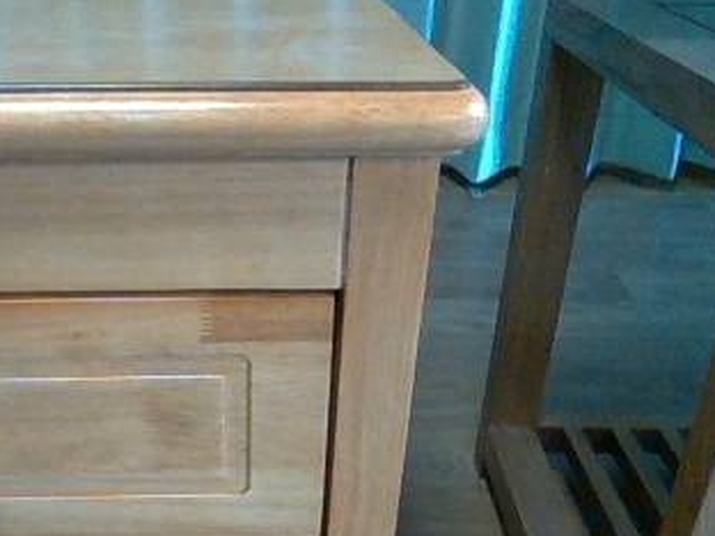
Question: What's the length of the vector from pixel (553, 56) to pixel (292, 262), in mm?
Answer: 419 millimeters.

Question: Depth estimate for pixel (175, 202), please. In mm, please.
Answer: 381 millimeters.

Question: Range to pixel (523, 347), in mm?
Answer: 866 millimeters.

